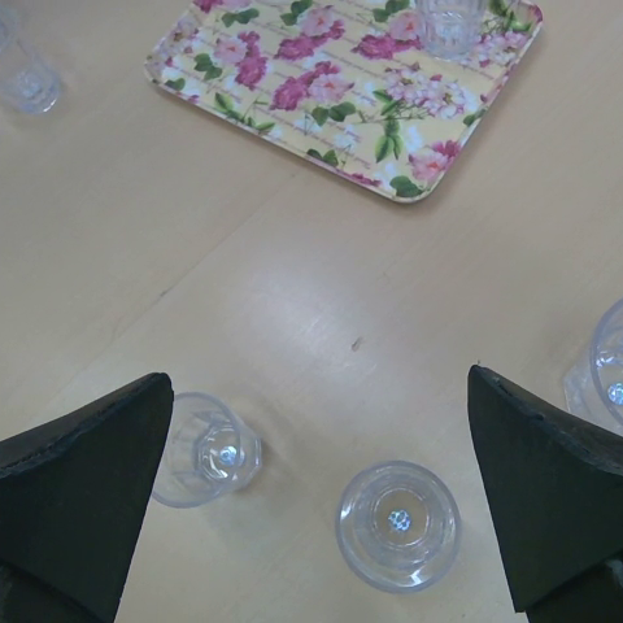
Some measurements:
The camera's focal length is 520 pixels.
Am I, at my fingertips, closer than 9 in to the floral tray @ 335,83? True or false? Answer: false
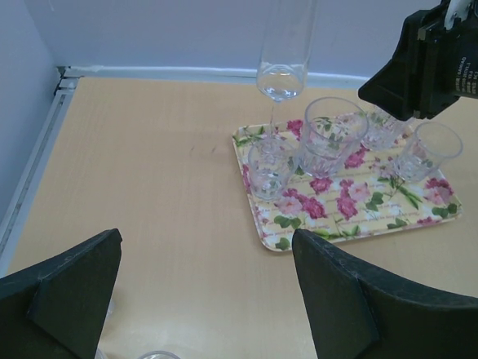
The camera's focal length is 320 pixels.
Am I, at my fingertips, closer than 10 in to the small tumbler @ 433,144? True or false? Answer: false
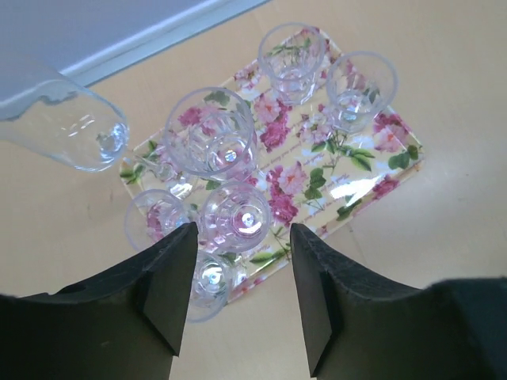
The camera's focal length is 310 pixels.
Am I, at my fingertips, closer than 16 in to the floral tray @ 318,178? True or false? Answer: true
